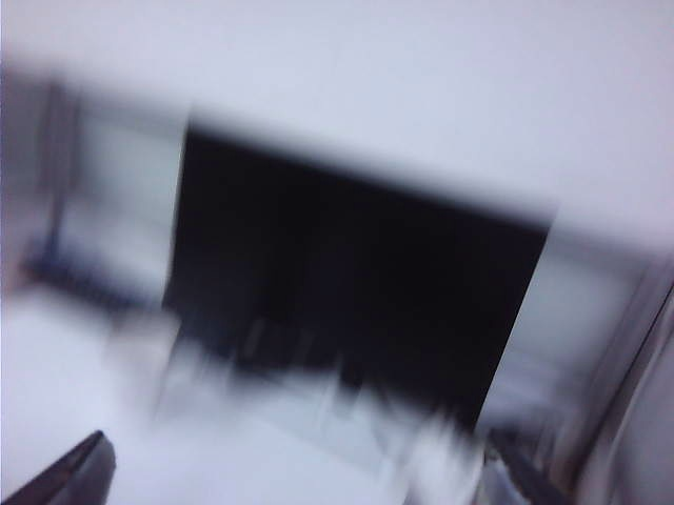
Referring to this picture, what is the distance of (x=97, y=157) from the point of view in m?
1.049

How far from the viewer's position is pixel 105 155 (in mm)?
1038

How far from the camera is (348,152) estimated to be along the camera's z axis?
0.774 meters

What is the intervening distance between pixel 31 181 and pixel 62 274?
229 mm

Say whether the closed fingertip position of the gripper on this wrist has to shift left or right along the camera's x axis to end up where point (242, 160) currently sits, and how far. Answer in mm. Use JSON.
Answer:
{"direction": "left", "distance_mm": 137}

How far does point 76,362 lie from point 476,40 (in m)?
0.770

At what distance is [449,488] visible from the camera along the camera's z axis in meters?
0.659

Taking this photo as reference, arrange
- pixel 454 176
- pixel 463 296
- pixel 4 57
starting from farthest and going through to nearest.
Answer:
pixel 4 57 → pixel 454 176 → pixel 463 296

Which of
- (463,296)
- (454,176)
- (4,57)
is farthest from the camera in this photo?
(4,57)

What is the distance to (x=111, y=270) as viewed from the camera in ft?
3.673

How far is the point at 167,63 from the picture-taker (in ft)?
2.869

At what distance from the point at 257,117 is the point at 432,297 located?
441 mm

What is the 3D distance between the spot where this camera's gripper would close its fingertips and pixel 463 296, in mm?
541

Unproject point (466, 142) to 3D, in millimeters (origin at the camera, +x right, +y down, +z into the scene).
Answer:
(179, -158, 698)

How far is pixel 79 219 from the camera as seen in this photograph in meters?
1.120

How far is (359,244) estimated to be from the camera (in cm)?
65.4

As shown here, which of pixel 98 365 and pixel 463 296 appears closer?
pixel 463 296

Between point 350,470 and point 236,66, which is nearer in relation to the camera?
point 350,470

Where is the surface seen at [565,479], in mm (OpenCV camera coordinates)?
(359, 370, 778)

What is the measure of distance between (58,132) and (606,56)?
103.6 centimetres

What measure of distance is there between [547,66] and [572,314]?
0.368m

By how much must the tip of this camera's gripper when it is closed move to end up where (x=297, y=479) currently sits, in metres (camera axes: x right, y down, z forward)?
(-0.051, 0.263, 0.537)

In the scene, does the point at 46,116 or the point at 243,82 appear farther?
the point at 46,116

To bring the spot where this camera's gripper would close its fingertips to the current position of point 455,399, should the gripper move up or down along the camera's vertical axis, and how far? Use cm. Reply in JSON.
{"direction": "down", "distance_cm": 16.6}

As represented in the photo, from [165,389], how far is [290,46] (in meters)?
0.576

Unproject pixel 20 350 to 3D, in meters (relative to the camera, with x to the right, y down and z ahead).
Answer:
(-0.506, 0.157, 0.754)

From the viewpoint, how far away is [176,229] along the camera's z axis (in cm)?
78.4
